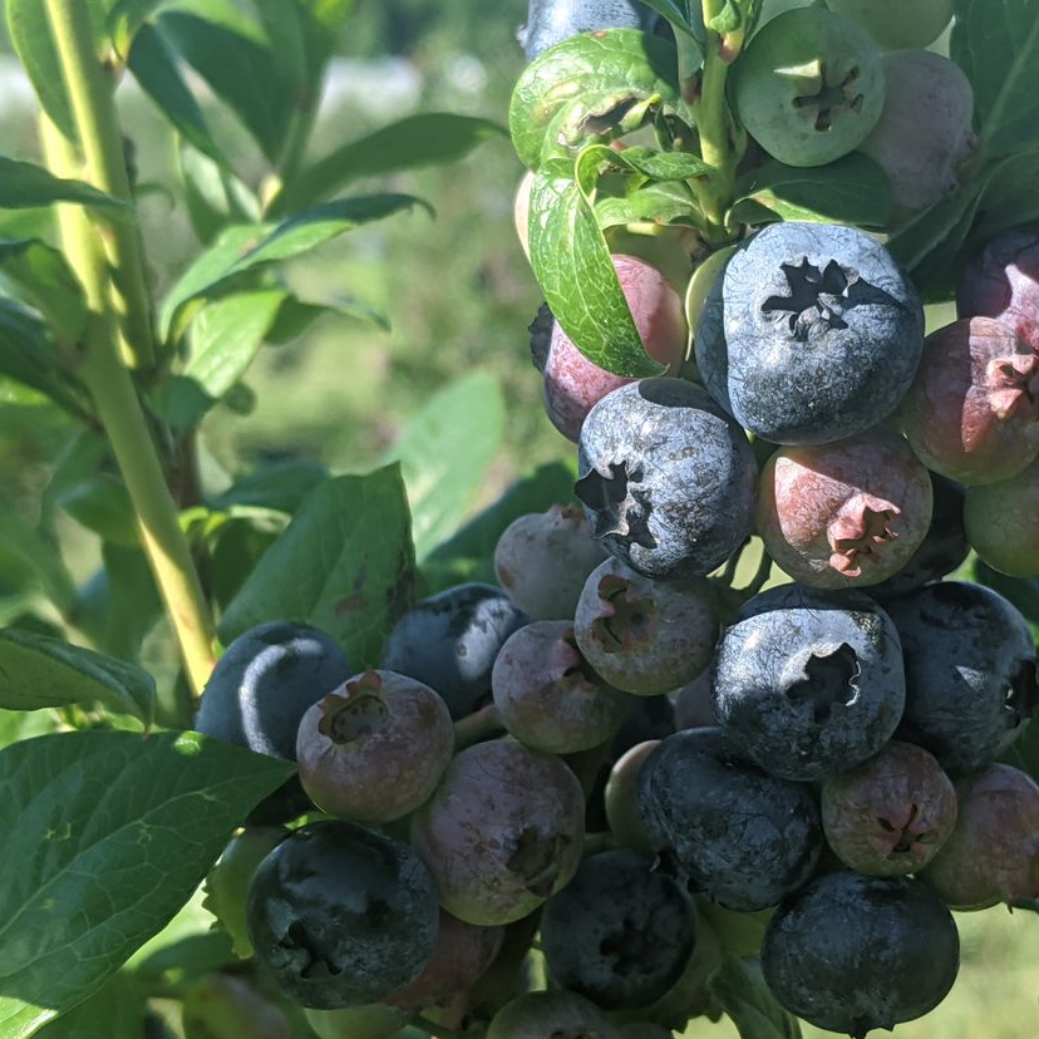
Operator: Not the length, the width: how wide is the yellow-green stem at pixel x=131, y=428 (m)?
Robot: 0.004 meters
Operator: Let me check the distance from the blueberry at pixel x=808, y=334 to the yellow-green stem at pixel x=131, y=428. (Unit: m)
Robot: 0.082 meters
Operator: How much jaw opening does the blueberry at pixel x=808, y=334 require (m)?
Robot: 0.016 meters
